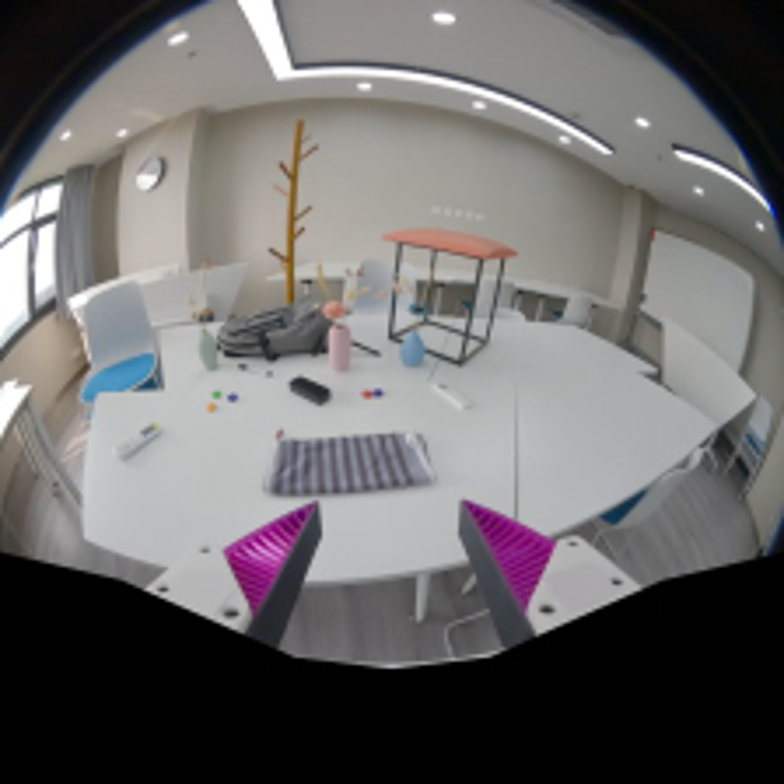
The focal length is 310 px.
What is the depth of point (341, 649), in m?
0.836
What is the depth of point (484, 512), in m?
0.138
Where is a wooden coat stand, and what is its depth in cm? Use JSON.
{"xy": [292, 204], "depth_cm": 129.6}
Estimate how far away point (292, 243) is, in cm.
140.6
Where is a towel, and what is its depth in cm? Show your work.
Location: (355, 460)
Opposite edges: (269, 469), (427, 459)
Apparent span = sqrt((427 - 269)**2 + (469 - 459)**2) = 158 px
Real span ~ 35.3 cm
Distance from the camera = focal length * real span / apparent span = 310 * 35.3 / 158 = 69.3 cm
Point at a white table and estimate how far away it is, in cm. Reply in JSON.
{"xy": [526, 439], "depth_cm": 79.6}
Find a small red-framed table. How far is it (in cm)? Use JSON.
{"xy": [449, 243], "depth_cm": 90.5}
